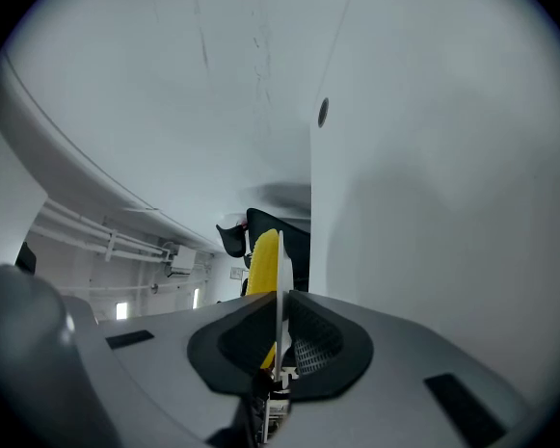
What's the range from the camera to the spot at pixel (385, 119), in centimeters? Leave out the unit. 7.7
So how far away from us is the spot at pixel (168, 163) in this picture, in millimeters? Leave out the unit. 646
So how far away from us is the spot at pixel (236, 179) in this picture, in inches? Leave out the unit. 30.5
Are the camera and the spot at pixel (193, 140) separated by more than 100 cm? no
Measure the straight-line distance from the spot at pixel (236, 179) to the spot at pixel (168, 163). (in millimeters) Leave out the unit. 392
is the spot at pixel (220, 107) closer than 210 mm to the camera no
